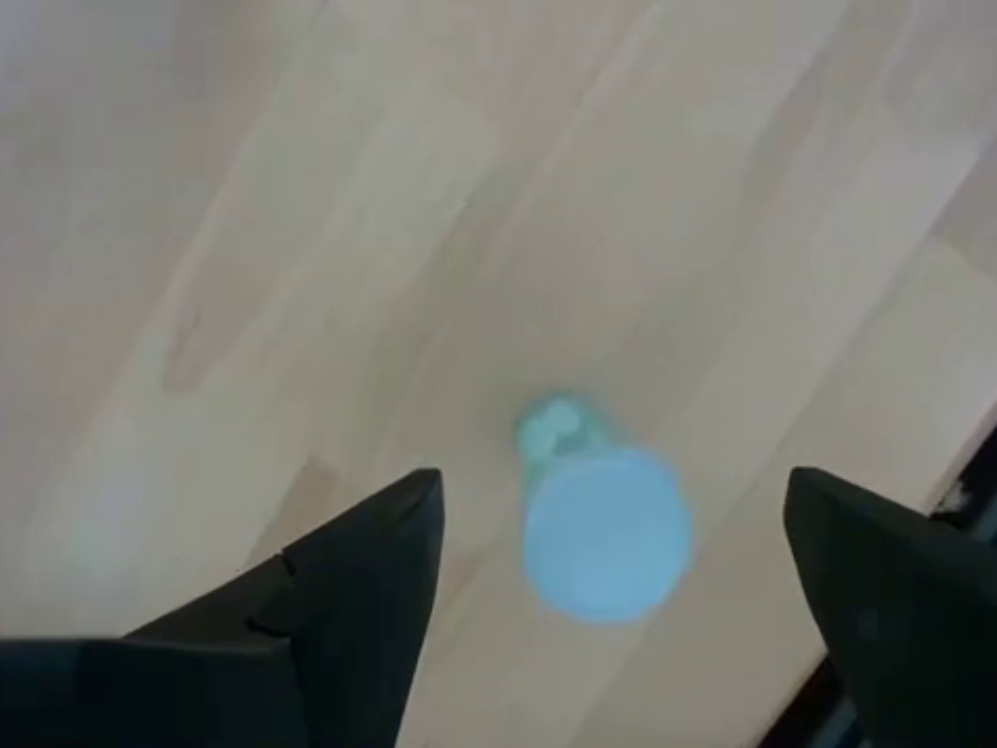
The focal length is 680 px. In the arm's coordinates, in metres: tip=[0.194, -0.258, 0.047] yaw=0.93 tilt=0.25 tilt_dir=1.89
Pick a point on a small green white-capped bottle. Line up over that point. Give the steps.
Small green white-capped bottle: at (595, 528)
Going straight down, the gripper lands at: (610, 502)
Offset right in the image ≈ -0.004 m
Offset up in the image ≈ -0.001 m
Image right, in the arm's axes = (cos(yaw), sin(yaw)) = (cos(0.93), sin(0.93)) = (0.598, 0.802)
Image up, in the arm's axes = (-sin(yaw), cos(yaw)) = (-0.802, 0.598)
Move = offset right × image right + offset up × image up = -0.004 × (0.598, 0.802) + (-0.001) × (-0.802, 0.598) = (-0.002, -0.004) m
New position = tip + move = (0.194, -0.258) + (-0.002, -0.004) = (0.192, -0.262) m
Distance to move = √((-0.002)² + (-0.004)²) = 0.004 m
Lined up already (within 0.02 m)? 0.004 < 0.02, so yes
